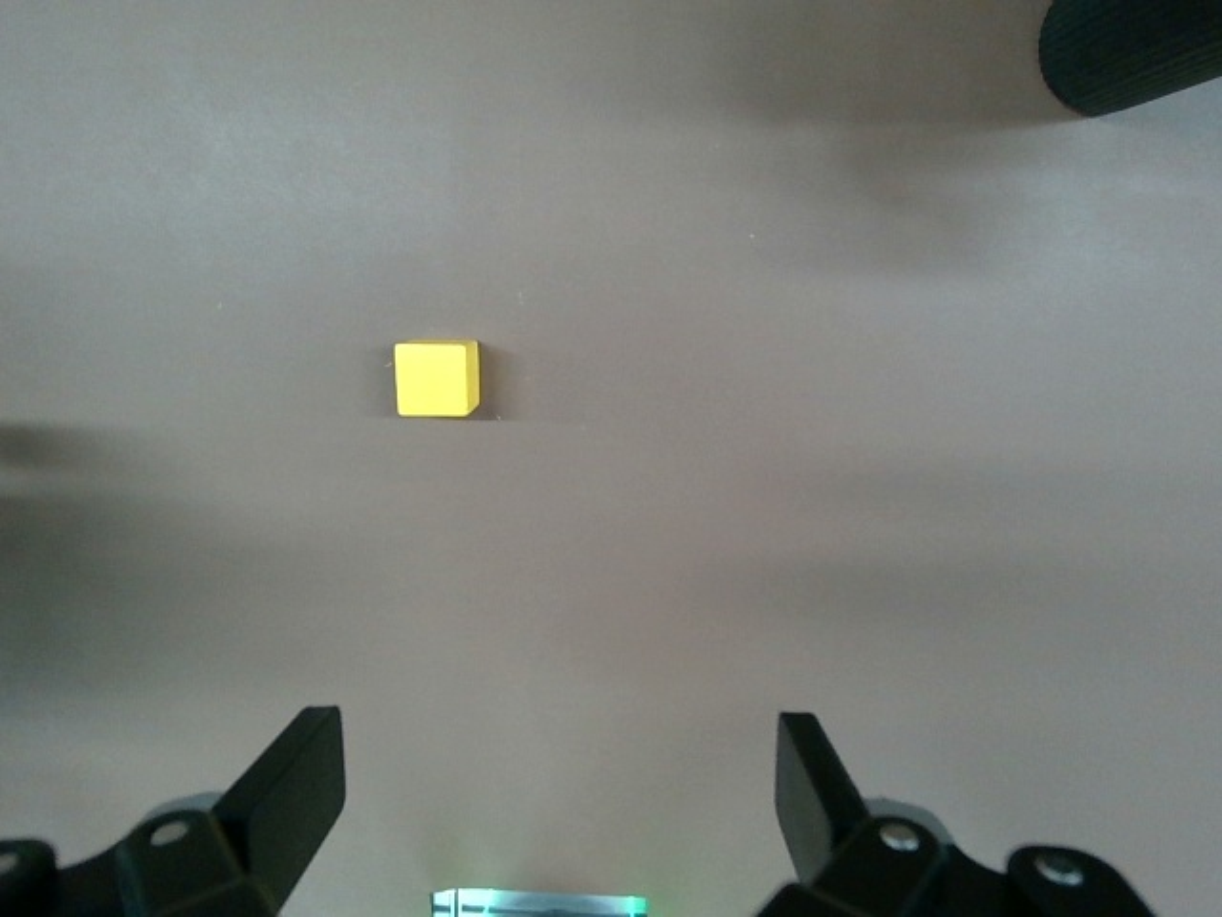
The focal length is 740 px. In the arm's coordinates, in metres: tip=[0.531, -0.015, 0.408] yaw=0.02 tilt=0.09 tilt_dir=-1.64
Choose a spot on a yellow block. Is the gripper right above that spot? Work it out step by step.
Yellow block: at (434, 371)
Where the gripper would land: (600, 428)
Gap right in the image ≈ -0.112 m
Gap up in the image ≈ 0.049 m
Image right, in the arm's axes = (cos(yaw), sin(yaw)) = (cos(0.02), sin(0.02)) = (1.000, 0.020)
Image up, in the arm's axes = (-sin(yaw), cos(yaw)) = (-0.020, 1.000)
Move = gap right × image right + gap up × image up = -0.112 × (1.000, 0.020) + 0.049 × (-0.020, 1.000) = (-0.113, 0.047) m
New position = tip + move = (0.531, -0.015) + (-0.113, 0.047) = (0.418, 0.032) m
Length of the move = √((-0.113)² + 0.047²) = 0.122 m
Lined up (within 0.02 m)? 0.122 ≥ 0.02, so no
